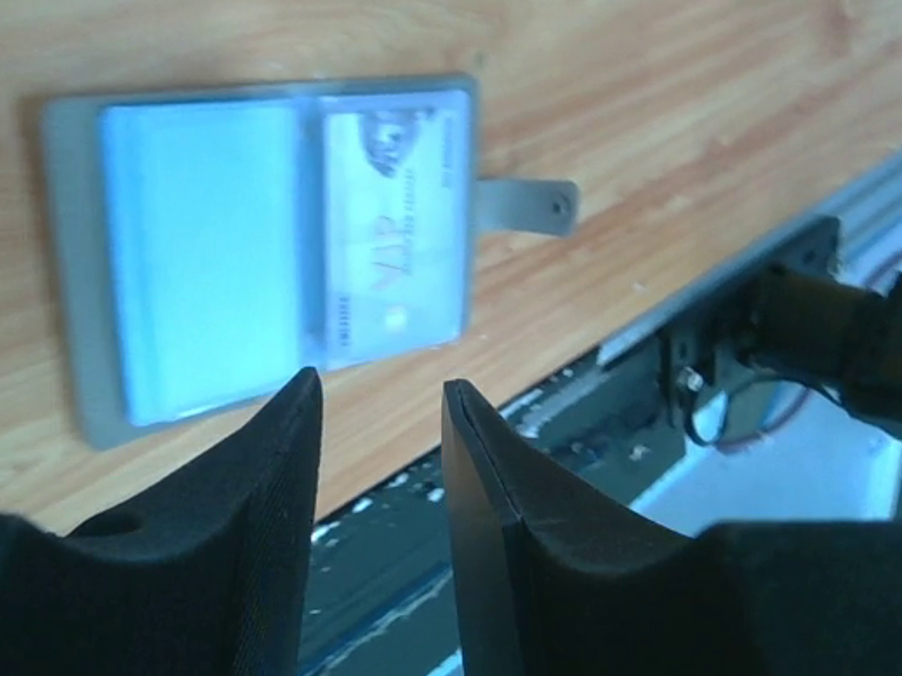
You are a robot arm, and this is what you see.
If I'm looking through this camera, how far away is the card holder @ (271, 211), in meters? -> 0.24
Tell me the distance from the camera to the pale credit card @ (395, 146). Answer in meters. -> 0.26
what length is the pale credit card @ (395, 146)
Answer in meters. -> 0.09
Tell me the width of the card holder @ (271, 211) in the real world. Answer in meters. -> 0.10
